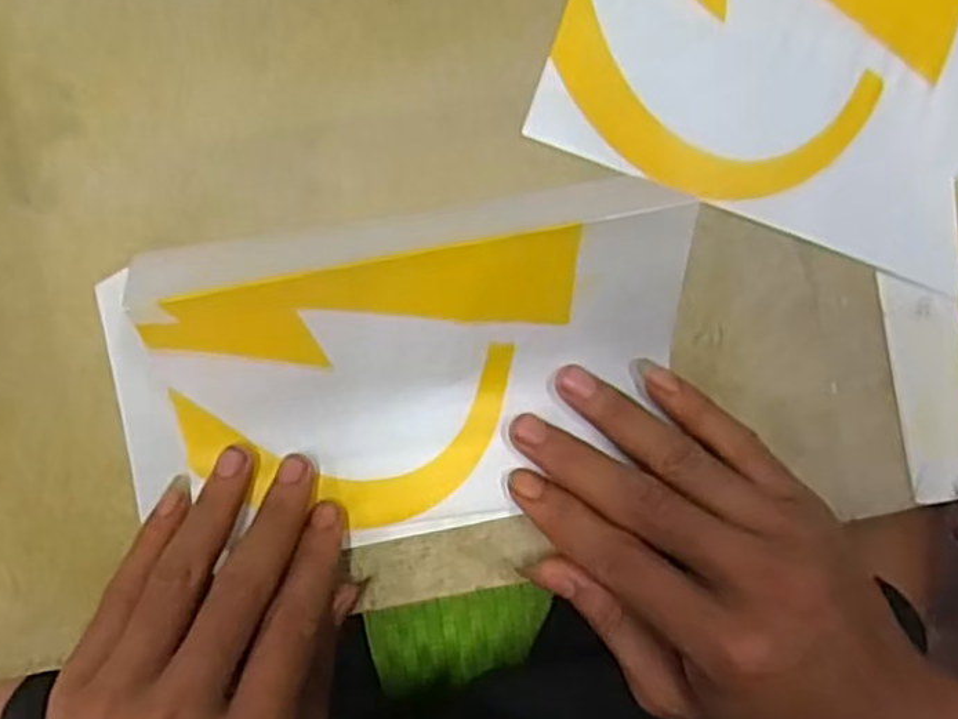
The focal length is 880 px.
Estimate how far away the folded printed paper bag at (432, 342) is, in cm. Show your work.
Opposite edges: (123, 421), (675, 330)
True size ≈ 18.3 cm
Size in pixels = √((675 − 123)² + (421 − 330)²) = 559 px
Depth = focal length × true size / size in pixels = 880 × 18.3 / 559 = 28.8 cm
